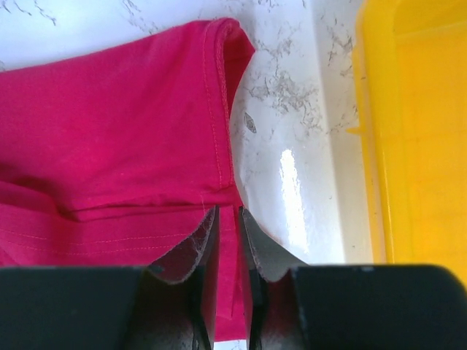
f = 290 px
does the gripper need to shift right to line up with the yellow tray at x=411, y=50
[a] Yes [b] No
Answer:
a
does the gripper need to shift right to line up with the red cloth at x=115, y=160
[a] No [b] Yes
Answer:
a
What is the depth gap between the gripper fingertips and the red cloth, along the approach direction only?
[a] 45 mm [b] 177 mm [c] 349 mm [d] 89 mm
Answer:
a
